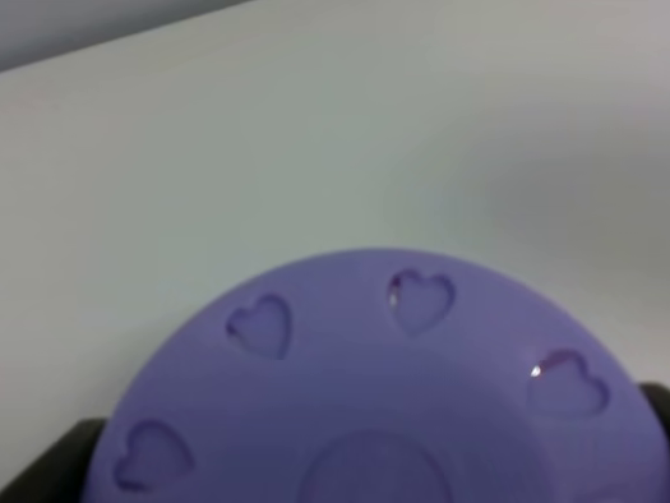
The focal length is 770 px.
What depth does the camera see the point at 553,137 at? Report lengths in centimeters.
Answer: 19.2
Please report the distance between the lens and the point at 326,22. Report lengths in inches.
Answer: 8.9
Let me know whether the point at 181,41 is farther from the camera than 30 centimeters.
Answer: no
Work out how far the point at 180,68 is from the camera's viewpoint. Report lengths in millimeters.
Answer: 222
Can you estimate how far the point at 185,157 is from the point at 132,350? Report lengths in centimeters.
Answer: 5.7
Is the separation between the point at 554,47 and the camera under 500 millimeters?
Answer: yes
